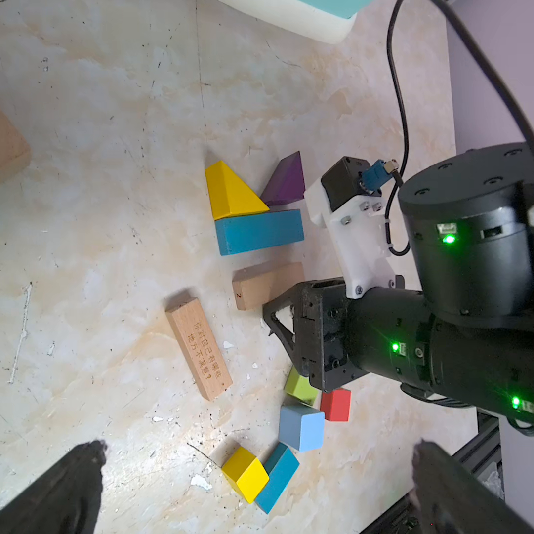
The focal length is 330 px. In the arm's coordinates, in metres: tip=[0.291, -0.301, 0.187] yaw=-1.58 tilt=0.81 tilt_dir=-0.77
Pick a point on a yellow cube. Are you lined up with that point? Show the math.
Yellow cube: pixel (243, 468)
Where the gripper would land, going straight down: (110, 369)
Error right in the image: about 0.102 m
Error up in the image: about -0.082 m
Image right, in the arm's axes = (cos(yaw), sin(yaw)) = (cos(-1.58), sin(-1.58)) = (-0.009, -1.000)
Image up, in the arm's axes = (-sin(yaw), cos(yaw)) = (1.000, -0.009)
Move = error right * image right + error up * image up = 0.102 * (-0.009, -1.000) + (-0.082) * (1.000, -0.009) = (-0.083, -0.101) m
Goal = tip + move = (0.291, -0.301) + (-0.083, -0.101) = (0.208, -0.402) m
Length of the move = sqrt((-0.083)^2 + (-0.101)^2) = 0.131 m
Lined up (within 0.02 m)? 0.131 >= 0.02, so no
